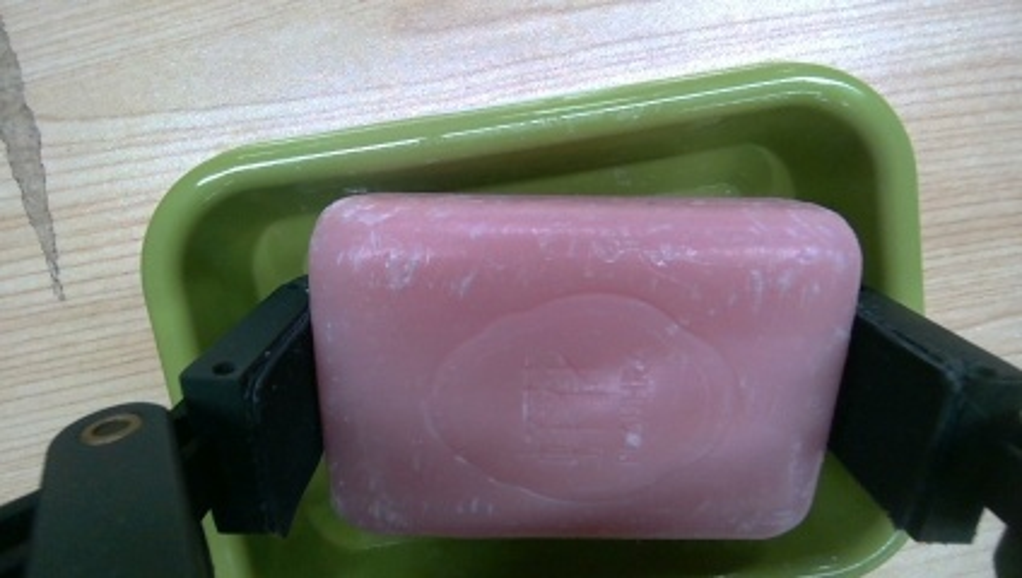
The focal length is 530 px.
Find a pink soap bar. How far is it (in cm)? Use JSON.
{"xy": [579, 345], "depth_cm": 7.1}
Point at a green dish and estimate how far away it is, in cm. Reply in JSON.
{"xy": [774, 128], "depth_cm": 9.2}
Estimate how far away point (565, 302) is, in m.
0.069
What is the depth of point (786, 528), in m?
0.079
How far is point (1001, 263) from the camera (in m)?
0.124
